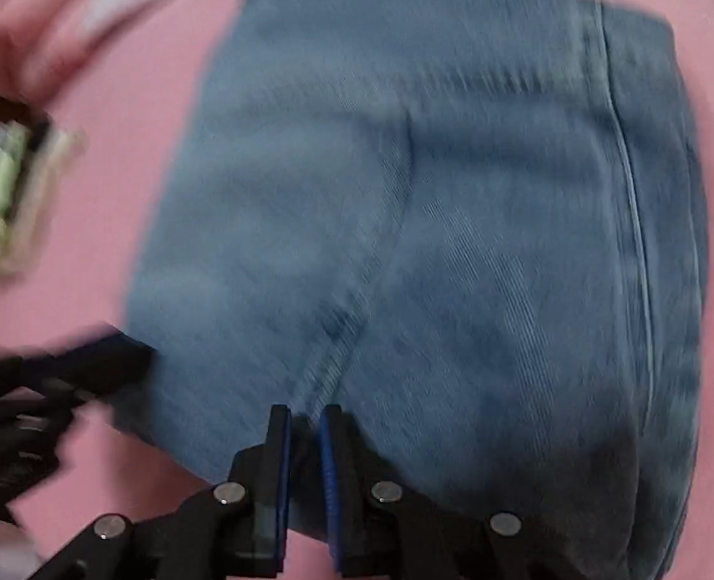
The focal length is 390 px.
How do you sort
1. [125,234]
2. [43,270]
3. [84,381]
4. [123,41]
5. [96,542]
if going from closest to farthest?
[96,542]
[84,381]
[125,234]
[43,270]
[123,41]

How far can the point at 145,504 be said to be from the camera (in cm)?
17.8

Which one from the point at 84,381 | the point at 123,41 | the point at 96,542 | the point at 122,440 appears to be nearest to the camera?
the point at 96,542

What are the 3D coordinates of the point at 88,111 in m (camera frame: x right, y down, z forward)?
(-0.472, -0.342, 0.533)

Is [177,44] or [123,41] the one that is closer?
[177,44]

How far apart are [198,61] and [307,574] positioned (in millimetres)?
442

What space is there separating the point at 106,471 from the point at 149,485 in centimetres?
5.4

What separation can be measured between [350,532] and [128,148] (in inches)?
16.29

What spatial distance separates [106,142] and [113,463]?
1.301ft

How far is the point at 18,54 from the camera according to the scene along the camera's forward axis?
68.5cm

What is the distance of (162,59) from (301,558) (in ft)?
1.837

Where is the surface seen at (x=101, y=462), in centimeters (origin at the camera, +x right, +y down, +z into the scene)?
(-17.4, 11.9, 20.8)

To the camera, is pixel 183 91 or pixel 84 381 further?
pixel 183 91

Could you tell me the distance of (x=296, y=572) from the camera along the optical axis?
0.128 metres

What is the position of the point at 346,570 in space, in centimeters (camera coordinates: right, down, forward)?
(0.0, 5.2, 6.0)

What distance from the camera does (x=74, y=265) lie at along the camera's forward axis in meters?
0.318

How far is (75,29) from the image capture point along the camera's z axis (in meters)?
0.694

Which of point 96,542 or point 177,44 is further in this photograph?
point 177,44

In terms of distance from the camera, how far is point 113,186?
0.325m

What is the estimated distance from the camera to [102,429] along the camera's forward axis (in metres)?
0.217

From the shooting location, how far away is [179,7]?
1.643ft

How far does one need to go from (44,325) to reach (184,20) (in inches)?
18.82

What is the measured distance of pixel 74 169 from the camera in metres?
0.440
